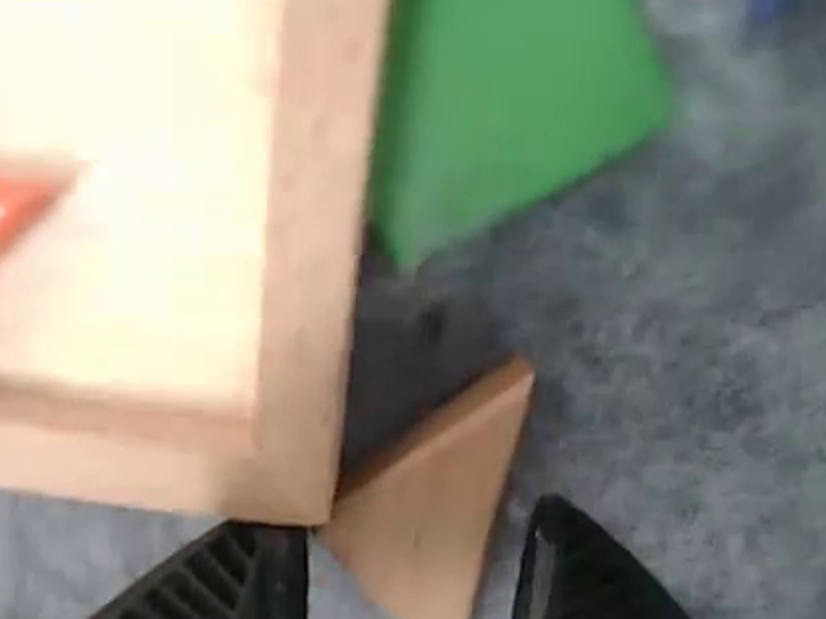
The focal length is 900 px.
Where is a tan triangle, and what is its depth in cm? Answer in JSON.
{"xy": [429, 503], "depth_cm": 11.9}
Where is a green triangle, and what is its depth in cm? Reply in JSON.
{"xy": [510, 66], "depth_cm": 9.6}
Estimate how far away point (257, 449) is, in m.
0.111
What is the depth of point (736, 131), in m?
0.105
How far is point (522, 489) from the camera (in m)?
0.126
